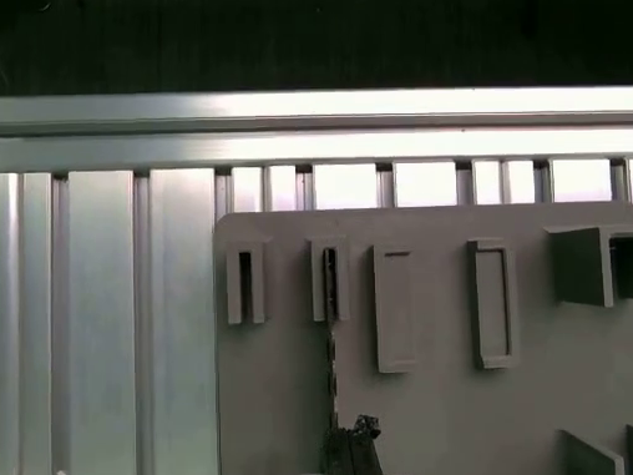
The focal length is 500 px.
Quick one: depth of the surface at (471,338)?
It's roughly 9.2 inches from the lens.
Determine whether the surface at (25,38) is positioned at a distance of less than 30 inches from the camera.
No
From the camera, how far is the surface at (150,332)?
9.2 inches or so.
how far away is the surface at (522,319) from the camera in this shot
The depth is 9.2 inches.
